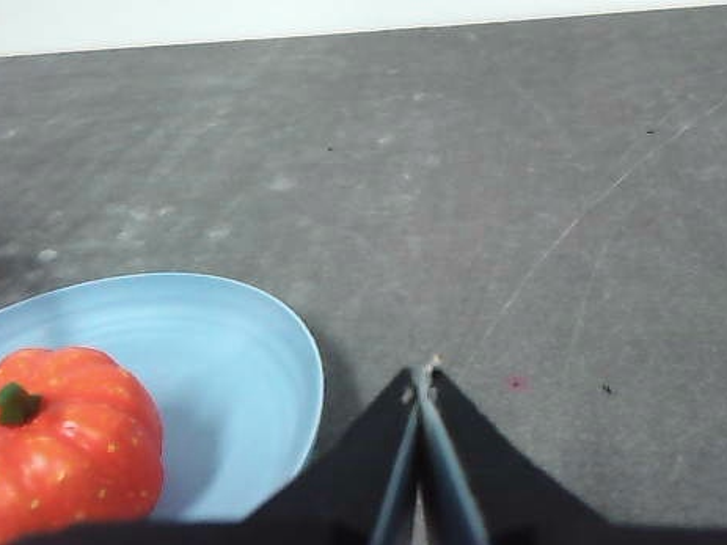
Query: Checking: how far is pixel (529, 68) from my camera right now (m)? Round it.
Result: Approx. 0.59 meters
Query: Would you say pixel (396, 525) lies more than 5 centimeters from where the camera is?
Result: Yes
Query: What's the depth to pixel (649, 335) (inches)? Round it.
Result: Approx. 12 inches
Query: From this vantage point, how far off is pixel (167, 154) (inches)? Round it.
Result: Approx. 21 inches
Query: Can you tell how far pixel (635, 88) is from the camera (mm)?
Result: Approx. 527 millimeters
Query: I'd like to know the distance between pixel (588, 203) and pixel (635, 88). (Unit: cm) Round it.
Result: Approx. 18 centimeters
